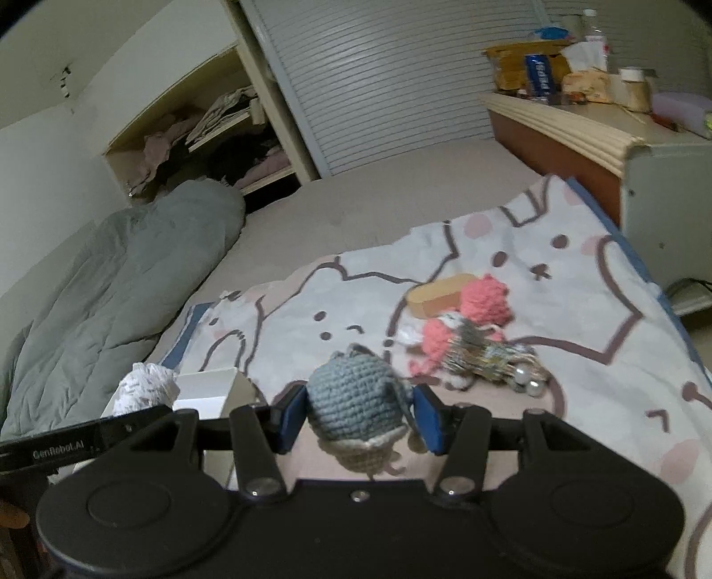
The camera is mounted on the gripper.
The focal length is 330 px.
(1) How much distance separates the camera from the point at (479,106), in cm?
Solution: ~87.3 cm
(2) Please identify which of the point at (317,283) and the point at (475,142) is nearest the camera.
Solution: the point at (317,283)
(3) Please report the distance between the lens and the point at (484,257). Answer in cm.
Solution: ~42.0 cm
